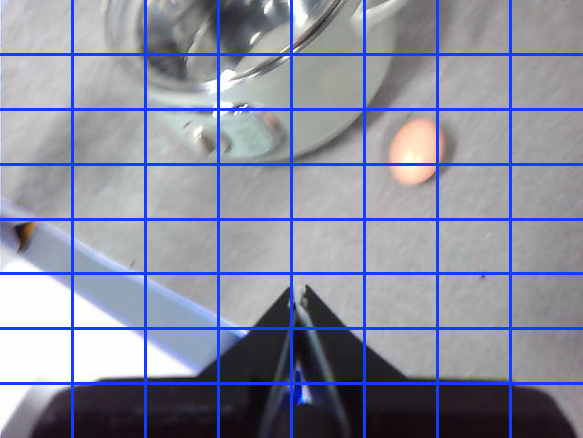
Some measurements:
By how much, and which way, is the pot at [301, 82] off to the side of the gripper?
right by 0.003m
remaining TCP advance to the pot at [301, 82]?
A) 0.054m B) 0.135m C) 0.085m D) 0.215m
D) 0.215m
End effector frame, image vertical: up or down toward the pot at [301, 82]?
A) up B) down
A) up
